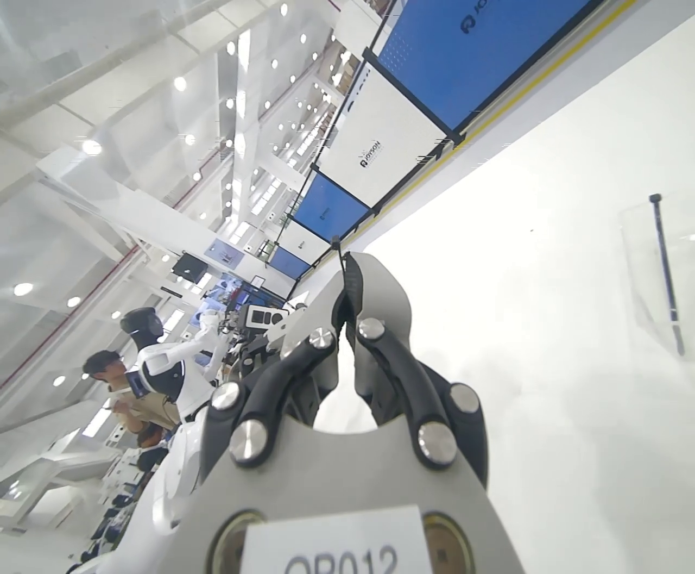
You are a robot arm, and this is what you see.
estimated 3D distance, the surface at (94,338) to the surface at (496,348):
333.8 inches
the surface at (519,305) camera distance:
9.9 inches
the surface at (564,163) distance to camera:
11.8 inches
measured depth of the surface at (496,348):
9.8 inches
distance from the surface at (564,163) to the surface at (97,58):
271.1 inches
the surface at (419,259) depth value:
18.8 inches
